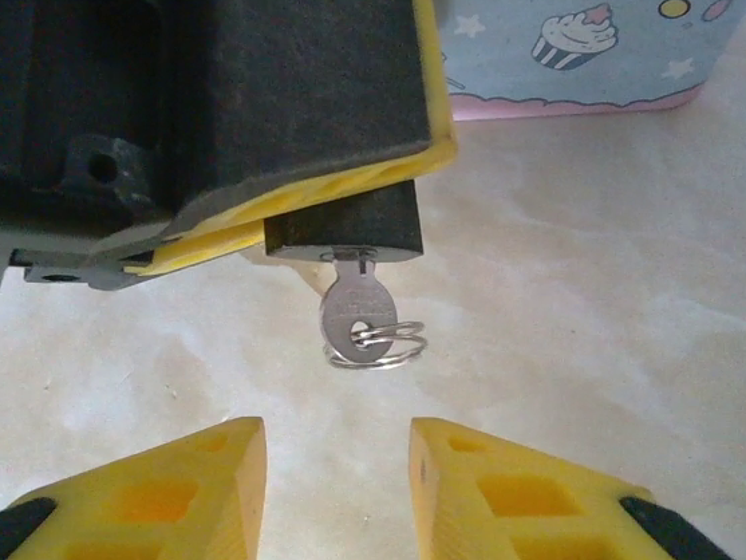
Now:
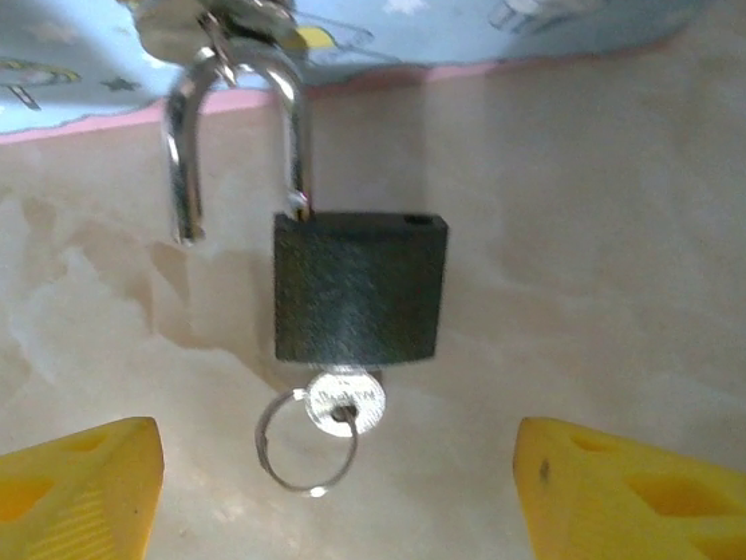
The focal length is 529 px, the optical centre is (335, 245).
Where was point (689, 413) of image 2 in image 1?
[691, 330]
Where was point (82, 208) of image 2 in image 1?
hidden
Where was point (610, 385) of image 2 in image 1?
[616, 303]
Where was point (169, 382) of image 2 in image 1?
[238, 289]
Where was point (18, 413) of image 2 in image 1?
[109, 310]
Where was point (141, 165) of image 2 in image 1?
hidden
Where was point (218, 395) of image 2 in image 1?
[277, 301]
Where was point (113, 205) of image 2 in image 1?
hidden
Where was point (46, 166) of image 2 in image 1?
hidden
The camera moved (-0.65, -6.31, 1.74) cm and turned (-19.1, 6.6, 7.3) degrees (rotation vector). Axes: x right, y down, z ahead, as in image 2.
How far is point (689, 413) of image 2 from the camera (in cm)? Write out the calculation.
Match in image 1: (691, 330)
Lens distortion: small
Corrected for the turn = (691, 330) rotated by (19.1, -6.6, -7.3) degrees = (609, 112)
Disparity in y = 112 - 413 = -301 px
Pixels from centre = 112 - 245 = -133 px
Depth = (focal length * move down - pixels from centre * move ahead) / disparity = (529 * (-6.31) - (-133) * 1.74) / (-301) = (-3337.99 - (-231.42)) / (-301) = -3106.57 / (-301) = 10.3 cm
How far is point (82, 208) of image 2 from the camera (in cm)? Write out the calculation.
Match in image 1: hidden, so can't triangulate
Estimated depth: about 12.6 cm
